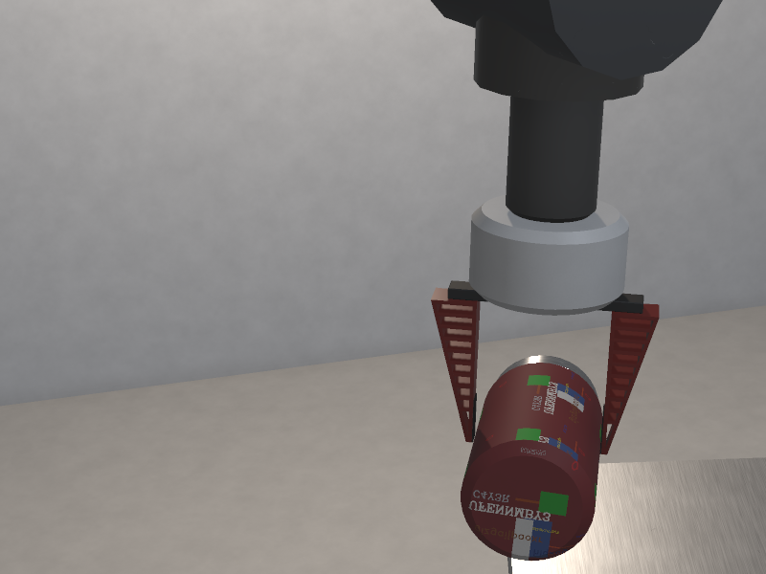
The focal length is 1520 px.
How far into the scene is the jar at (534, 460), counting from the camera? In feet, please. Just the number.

2.5

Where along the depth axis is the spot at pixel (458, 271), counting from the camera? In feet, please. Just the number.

11.3

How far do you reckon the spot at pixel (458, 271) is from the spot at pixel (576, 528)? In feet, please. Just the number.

8.8

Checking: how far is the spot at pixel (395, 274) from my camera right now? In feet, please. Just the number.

11.3

